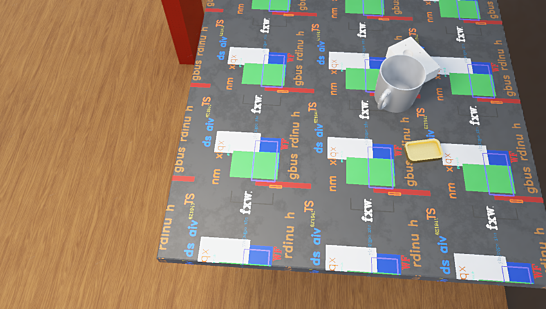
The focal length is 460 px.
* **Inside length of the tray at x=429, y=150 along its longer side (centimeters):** 6
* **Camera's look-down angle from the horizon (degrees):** 61
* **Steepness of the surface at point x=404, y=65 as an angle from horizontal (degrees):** 89
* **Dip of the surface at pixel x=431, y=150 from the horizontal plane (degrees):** 0
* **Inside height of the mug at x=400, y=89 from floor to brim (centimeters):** 8
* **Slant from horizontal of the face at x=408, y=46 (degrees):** 1
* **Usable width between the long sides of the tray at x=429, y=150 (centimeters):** 4
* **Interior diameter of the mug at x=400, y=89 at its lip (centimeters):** 9
